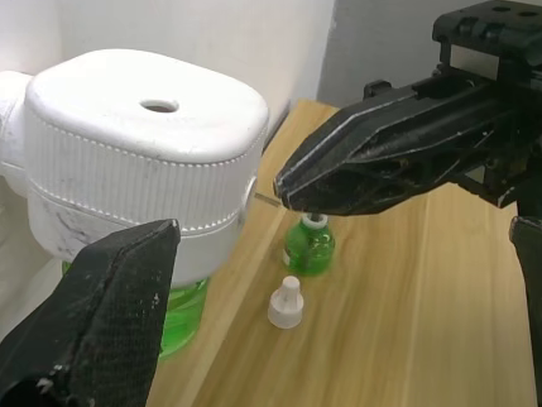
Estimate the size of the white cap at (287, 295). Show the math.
True size ≈ 3.6 cm
Opposite edges: (282, 327), (291, 277)
Apparent size = √((291 - 282)² + (327 - 277)²) = 51 px
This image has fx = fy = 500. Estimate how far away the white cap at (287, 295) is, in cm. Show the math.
Depth = focal length · true size / apparent size = 500 · 3.6 / 51 = 35.3 cm
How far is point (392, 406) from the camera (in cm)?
31.7
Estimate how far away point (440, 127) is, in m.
0.138
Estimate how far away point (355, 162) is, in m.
0.124
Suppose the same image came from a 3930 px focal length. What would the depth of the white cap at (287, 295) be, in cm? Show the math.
Depth = focal length · true size / apparent size = 3930 · 3.6 / 51 = 277.4 cm
